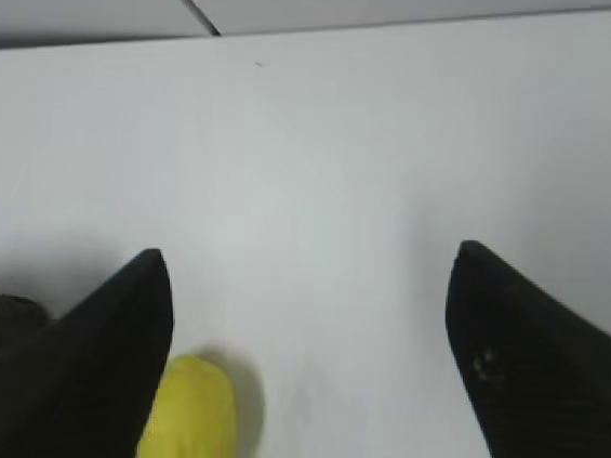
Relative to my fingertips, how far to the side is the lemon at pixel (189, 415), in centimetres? 6.4 centimetres to the left
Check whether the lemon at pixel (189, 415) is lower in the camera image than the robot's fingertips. yes
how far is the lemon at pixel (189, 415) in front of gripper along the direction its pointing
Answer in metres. ~0.112 metres
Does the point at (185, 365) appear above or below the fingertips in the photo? below
